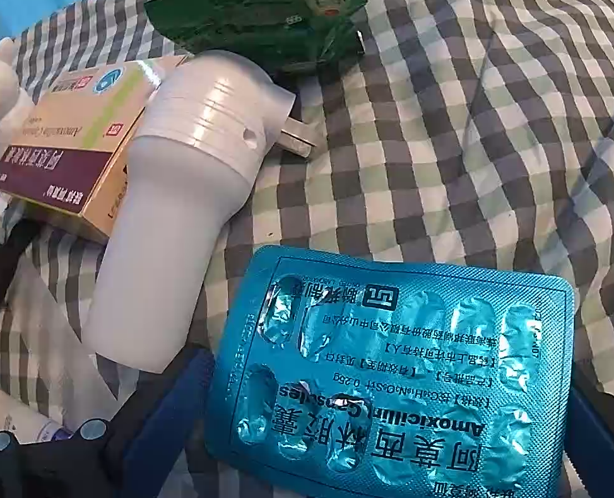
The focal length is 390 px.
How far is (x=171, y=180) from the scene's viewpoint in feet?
0.36

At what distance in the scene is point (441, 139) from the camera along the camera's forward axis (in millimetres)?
131

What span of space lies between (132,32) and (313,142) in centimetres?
18.6

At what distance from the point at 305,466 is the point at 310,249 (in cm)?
6.6

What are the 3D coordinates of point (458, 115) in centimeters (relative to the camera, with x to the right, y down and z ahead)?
(5.6, -5.0, 13.2)

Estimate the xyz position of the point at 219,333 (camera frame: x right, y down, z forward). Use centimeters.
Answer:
(-2.8, 2.7, 12.0)

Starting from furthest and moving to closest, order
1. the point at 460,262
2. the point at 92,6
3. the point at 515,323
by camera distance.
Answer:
the point at 92,6 > the point at 460,262 > the point at 515,323

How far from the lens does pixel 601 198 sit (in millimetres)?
101

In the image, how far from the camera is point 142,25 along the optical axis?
0.715 feet

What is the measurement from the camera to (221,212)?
11.7cm

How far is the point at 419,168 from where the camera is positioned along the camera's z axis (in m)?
0.13

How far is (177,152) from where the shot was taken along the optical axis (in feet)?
0.36

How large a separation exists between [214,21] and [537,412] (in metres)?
0.14

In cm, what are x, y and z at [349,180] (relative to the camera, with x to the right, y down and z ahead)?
(1.5, -2.4, 13.4)

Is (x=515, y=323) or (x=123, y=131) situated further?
(x=123, y=131)

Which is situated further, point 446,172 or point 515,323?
point 446,172

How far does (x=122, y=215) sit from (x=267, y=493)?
9.2cm

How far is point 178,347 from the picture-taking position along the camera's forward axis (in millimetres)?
109

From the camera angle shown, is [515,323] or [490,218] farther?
[490,218]

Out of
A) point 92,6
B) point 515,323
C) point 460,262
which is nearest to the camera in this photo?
point 515,323

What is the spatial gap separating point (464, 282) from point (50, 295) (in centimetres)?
16.3

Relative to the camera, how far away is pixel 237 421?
0.325 feet
